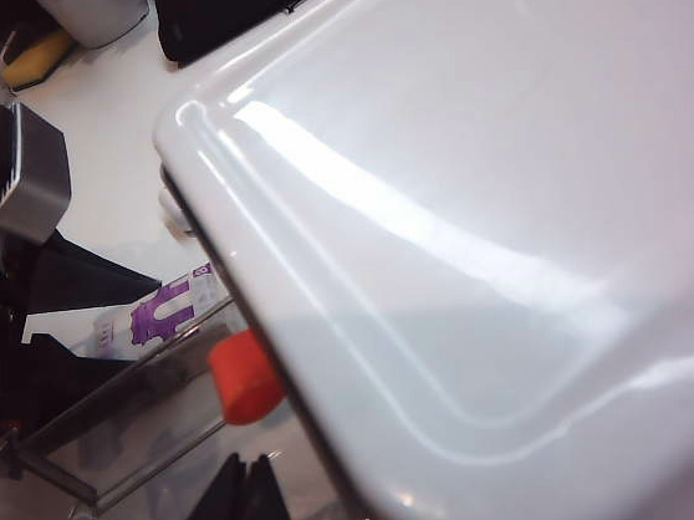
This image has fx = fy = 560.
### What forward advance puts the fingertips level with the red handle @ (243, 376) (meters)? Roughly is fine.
0.01

